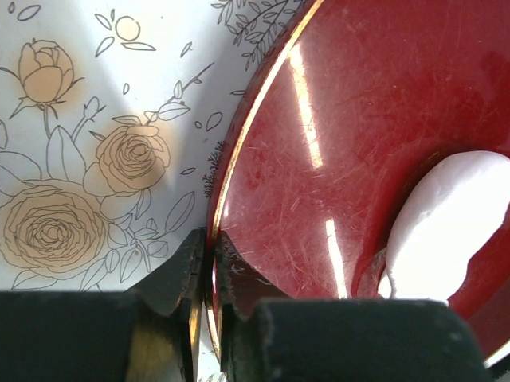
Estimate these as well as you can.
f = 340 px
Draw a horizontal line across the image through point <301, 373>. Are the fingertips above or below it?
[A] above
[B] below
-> [A]
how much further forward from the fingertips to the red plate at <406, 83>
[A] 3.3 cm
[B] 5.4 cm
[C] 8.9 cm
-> [B]
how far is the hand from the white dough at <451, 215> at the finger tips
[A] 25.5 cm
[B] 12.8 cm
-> [B]
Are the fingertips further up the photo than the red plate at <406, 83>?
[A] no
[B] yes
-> [A]
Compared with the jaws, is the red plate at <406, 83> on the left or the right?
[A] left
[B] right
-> [B]
